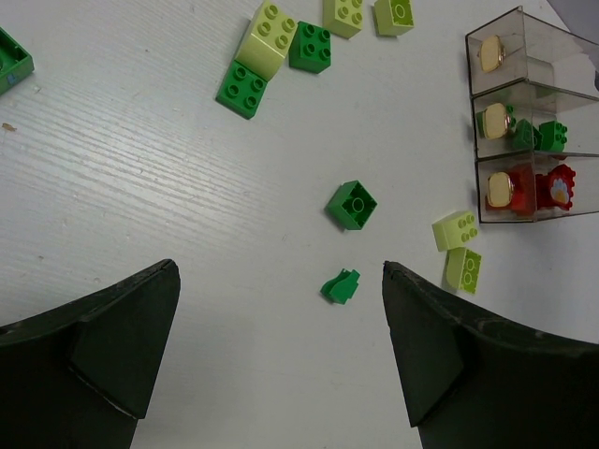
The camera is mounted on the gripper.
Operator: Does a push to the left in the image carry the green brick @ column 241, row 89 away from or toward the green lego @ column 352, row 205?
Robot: away from
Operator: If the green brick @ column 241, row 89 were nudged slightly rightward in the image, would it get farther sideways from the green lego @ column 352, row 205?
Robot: no
